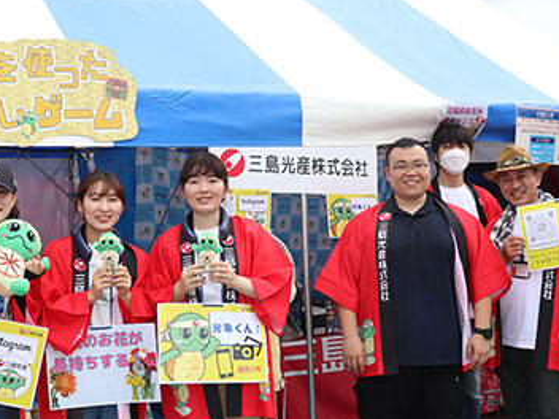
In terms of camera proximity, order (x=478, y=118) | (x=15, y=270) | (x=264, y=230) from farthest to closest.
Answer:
(x=478, y=118) → (x=264, y=230) → (x=15, y=270)

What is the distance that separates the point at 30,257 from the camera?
281 centimetres

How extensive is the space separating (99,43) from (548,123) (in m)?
2.38

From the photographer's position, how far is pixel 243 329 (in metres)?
3.09

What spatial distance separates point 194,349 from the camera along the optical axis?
3014mm

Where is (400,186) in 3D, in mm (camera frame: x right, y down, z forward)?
(534, -100, 3462)

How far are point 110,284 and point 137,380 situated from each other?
43 cm

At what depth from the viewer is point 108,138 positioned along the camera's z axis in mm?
3174

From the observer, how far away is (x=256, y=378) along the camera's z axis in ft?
10.0

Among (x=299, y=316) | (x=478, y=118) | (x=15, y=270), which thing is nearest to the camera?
(x=15, y=270)

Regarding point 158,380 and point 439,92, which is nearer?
point 158,380

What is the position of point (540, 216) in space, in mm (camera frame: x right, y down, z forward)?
(1214, 36, 3680)

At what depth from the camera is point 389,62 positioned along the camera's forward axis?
437 cm

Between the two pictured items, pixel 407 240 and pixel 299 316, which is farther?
pixel 299 316

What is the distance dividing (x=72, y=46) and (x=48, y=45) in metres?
0.10

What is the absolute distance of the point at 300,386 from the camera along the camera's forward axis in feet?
15.8

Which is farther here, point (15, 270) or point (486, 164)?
point (486, 164)

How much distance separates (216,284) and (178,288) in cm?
18

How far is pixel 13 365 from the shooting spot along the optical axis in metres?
2.84

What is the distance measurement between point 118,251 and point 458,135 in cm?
183

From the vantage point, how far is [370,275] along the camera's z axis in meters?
3.47

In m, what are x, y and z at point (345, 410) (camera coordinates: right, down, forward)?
(0.43, 1.30, 4.97)

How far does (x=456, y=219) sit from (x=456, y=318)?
44 centimetres
